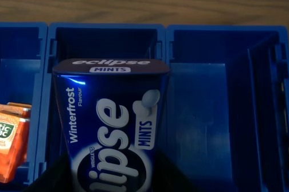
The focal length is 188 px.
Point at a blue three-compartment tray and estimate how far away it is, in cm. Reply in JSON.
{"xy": [48, 37], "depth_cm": 15.7}
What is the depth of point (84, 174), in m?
0.067
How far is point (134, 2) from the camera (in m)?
0.251
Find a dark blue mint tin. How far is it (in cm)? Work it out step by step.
Position in the image: (109, 123)
Endpoints: (62, 125), (158, 125)
Span in pixels = 158 − 62 = 96 px
True span ≈ 3.3 cm
Depth = focal length × true span / span in pixels = 188 × 3.3 / 96 = 6.5 cm
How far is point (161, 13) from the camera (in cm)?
24.8
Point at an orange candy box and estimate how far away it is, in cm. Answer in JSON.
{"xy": [0, 144], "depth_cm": 17.4}
